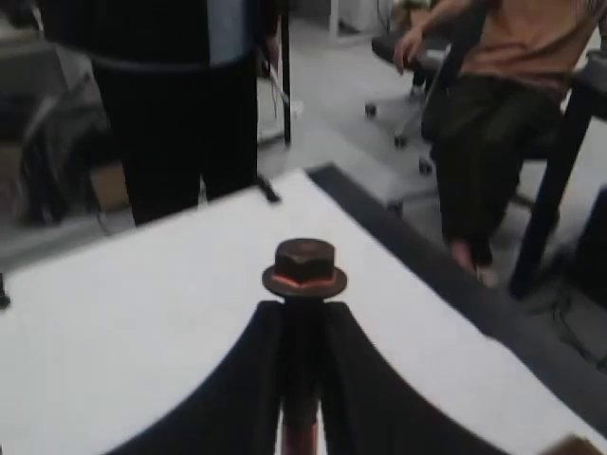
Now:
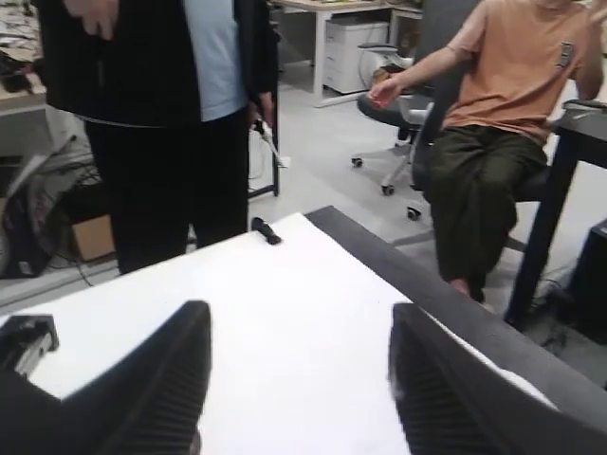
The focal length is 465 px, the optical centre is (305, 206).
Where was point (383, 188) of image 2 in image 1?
[395, 140]
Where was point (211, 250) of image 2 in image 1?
[212, 208]
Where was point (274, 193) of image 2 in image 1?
[285, 143]
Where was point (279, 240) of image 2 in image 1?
[278, 199]
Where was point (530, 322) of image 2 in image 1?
[534, 280]
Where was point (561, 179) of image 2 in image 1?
[573, 137]
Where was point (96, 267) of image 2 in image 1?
[113, 215]
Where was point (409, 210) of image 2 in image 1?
[420, 165]
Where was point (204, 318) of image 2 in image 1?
on the gripper
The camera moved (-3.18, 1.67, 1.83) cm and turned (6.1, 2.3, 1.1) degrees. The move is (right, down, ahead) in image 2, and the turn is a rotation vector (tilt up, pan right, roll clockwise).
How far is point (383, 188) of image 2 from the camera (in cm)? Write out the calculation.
In image 1: (395, 140)
Lens distortion: small
Corrected for the turn = (395, 140) rotated by (-6.1, -2.3, -1.1) degrees = (374, 189)
Parallax in x = 374 − 383 = -9 px, too small to triangulate
Depth ≈ 233.2 cm
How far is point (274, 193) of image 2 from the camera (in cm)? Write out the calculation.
In image 1: (285, 143)
Lens distortion: small
Corrected for the turn = (285, 143) rotated by (-6.1, -2.3, -1.1) degrees = (266, 193)
Parallax in x = 266 − 274 = -8 px, too small to triangulate
Depth ≈ 231.0 cm
